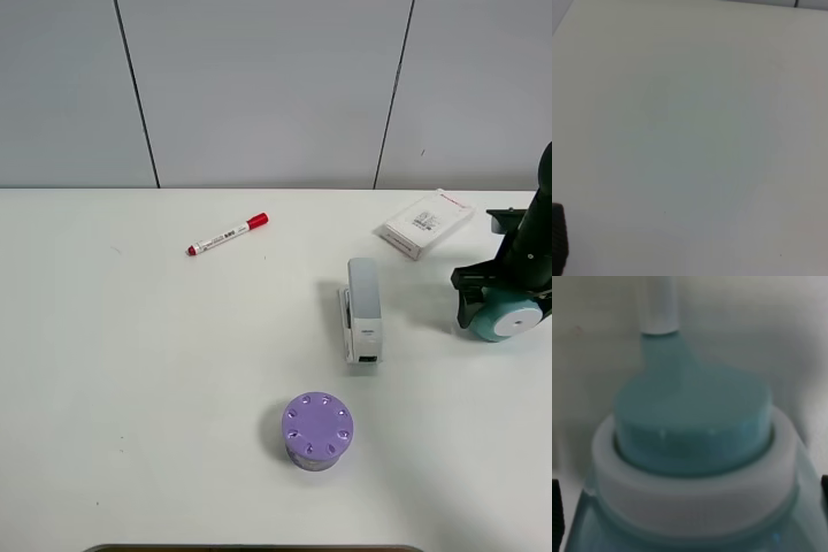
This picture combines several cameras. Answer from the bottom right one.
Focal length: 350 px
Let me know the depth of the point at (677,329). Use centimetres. 11.1 cm.
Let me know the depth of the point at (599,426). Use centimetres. 12.8 cm.
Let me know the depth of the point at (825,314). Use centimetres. 10.5 cm.
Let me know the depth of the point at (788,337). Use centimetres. 10.9 cm.
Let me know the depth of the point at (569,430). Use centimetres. 12.6 cm.
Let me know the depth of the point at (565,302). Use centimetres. 10.5 cm.
